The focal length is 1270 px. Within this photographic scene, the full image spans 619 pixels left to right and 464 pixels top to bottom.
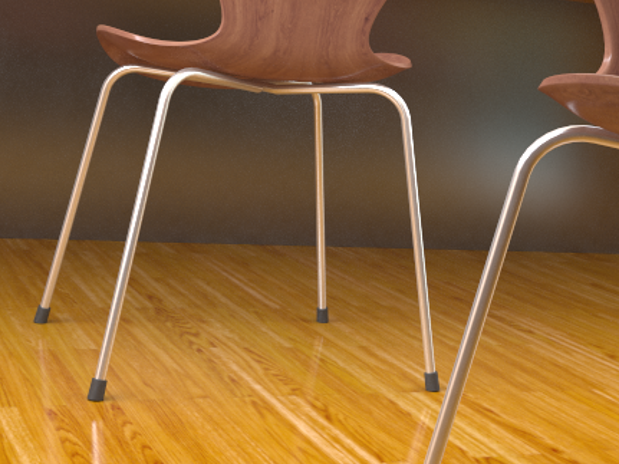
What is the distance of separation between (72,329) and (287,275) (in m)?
0.60

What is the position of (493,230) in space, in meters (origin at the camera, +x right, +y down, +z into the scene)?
(0.40, 0.00, 2.75)

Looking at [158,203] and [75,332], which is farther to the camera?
[158,203]

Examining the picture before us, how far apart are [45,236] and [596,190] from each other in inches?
47.7

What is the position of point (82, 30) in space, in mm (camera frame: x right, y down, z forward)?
(-418, -372, 2363)

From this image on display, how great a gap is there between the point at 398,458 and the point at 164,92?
1.55 feet

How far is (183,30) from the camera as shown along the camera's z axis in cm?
243

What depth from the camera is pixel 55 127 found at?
2377 millimetres

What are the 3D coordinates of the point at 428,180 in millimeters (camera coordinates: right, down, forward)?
(251, -109, 2672)

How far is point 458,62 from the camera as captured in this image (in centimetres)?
265

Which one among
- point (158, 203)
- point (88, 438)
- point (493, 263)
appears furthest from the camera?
point (158, 203)

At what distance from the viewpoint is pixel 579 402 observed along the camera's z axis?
1.57 metres

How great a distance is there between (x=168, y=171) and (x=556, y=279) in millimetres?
776

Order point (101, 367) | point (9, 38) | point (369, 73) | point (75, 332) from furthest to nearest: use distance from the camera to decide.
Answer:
point (9, 38) → point (75, 332) → point (369, 73) → point (101, 367)

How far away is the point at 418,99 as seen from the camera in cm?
263

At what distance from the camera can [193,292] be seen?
204cm

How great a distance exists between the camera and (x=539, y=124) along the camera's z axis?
275 centimetres

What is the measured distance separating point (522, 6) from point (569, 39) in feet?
0.47

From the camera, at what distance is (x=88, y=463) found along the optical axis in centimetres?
122

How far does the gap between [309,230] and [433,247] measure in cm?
29

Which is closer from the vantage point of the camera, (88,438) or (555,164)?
(88,438)

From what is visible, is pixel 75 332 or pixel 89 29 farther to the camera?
pixel 89 29

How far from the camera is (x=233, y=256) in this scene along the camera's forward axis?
7.87 feet
